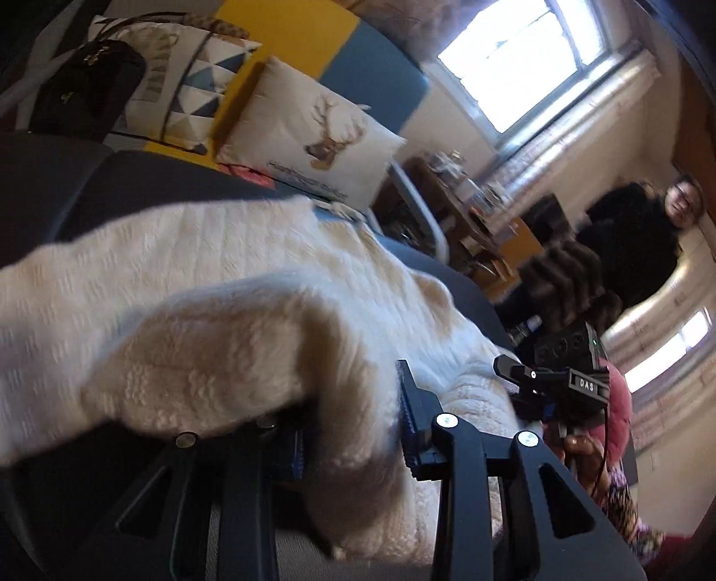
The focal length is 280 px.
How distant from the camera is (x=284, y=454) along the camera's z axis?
6.7cm

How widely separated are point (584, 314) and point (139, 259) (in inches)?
42.53

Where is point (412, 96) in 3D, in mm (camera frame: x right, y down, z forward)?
(205, -703, 748)

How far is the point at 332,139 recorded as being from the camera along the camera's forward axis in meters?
0.637

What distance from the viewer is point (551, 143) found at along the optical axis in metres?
1.076

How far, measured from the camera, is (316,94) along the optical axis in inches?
21.84

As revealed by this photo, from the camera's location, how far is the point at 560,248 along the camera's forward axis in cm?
76.5

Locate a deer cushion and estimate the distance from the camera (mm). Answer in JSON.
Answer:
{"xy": [309, 134], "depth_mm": 601}

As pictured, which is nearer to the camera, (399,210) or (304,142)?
(304,142)

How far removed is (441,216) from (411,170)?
0.290m

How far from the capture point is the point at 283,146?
597mm

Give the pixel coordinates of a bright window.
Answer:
(524, 58)

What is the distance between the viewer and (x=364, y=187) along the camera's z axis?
80.4 cm

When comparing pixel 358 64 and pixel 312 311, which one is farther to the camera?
pixel 358 64

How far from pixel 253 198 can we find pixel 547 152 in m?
1.647

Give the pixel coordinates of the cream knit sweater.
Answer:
(224, 277)

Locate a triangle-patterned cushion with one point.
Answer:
(197, 85)

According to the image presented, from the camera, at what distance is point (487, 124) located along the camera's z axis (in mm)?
1174

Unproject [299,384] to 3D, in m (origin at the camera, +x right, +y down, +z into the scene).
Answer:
(-0.017, 0.027, 0.085)

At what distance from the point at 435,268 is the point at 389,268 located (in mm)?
229

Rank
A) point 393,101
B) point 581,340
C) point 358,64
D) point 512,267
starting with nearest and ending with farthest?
point 581,340 < point 358,64 < point 393,101 < point 512,267
